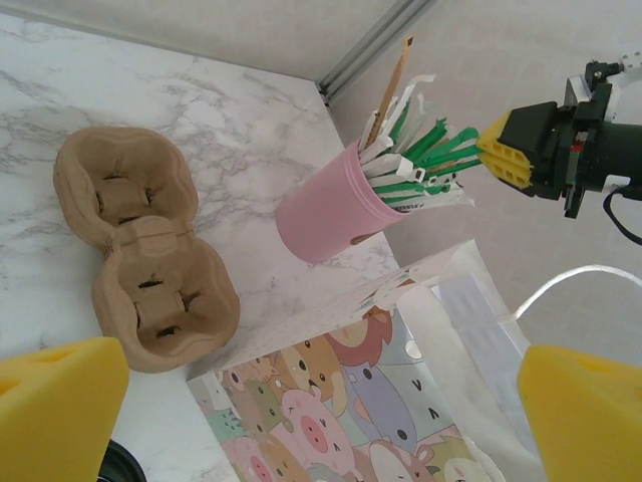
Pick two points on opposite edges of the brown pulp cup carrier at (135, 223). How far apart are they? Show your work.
Physical span ≈ 21.2 cm
Edges: (98, 127), (188, 362)
Apparent span = √((188 - 98)² + (362 - 127)²) = 252 px
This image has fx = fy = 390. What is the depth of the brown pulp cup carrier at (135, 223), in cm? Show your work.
Depth = focal length × physical span / apparent span = 390 × 21.2 / 252 = 32.8 cm
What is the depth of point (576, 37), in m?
0.527
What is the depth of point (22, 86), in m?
0.386
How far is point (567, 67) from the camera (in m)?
0.539
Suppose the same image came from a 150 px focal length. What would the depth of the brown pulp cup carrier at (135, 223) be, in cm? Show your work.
Depth = focal length × physical span / apparent span = 150 × 21.2 / 252 = 12.6 cm
